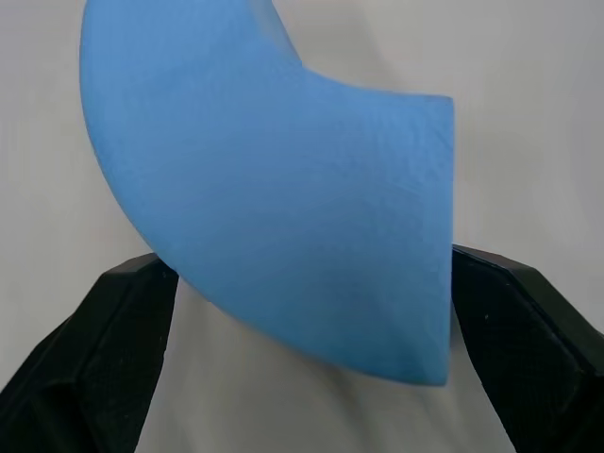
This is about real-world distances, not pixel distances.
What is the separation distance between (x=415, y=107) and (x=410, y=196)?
20mm

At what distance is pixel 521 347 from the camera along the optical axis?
0.065 m

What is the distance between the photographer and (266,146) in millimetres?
72

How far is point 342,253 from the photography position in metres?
0.069

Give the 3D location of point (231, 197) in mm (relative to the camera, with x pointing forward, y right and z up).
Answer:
(71, -12, 5)

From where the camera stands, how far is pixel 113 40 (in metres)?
0.077

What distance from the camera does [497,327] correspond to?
0.229 feet

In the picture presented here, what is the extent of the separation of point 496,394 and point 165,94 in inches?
3.45

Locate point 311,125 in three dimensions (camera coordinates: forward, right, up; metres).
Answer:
(0.073, 0.003, 0.020)

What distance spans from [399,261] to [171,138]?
0.164ft

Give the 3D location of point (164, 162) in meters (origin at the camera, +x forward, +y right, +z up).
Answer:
(0.072, -0.026, 0.012)

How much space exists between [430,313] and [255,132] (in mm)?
48

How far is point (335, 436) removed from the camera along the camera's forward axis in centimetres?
9.4

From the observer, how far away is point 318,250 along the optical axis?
6.9cm

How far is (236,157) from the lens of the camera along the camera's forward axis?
0.236ft

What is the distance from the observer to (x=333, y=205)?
0.070m

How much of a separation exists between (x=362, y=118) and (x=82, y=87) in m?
0.059

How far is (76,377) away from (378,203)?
2.25 inches
